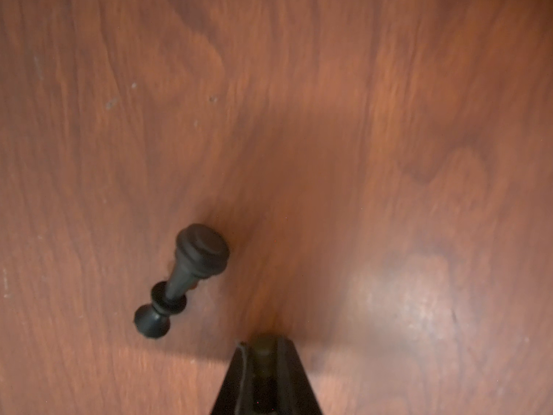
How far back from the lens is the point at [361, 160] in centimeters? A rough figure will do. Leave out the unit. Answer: 8
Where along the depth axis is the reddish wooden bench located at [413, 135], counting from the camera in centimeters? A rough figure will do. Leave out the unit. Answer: 8
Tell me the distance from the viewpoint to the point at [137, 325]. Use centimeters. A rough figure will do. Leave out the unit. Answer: 9
